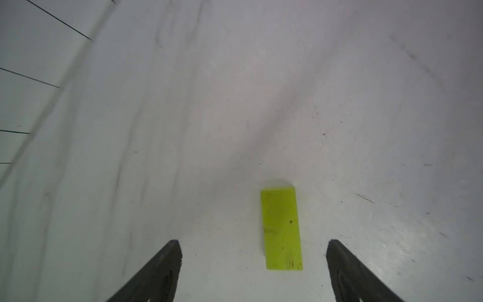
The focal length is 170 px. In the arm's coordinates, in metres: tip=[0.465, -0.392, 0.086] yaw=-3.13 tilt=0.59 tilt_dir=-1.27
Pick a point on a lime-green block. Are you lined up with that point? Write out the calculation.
Lime-green block: pixel (282, 227)
Spot straight below the gripper: (260, 223)
Gap right in the image ≈ 0.018 m
Gap up in the image ≈ -0.002 m
Image right, in the arm's axes = (cos(yaw), sin(yaw)) = (cos(-3.13), sin(-3.13)) = (-1.000, -0.012)
Image up, in the arm's axes = (-sin(yaw), cos(yaw)) = (0.012, -1.000)
Move = gap right × image right + gap up × image up = 0.018 × (-1.000, -0.012) + (-0.002) × (0.012, -1.000) = (-0.018, 0.002) m
Goal = tip + move = (0.465, -0.392) + (-0.018, 0.002) = (0.447, -0.390) m
Length of the move = √((-0.018)² + 0.002²) = 0.018 m
Lined up (within 0.02 m)? 0.018 < 0.02, so yes
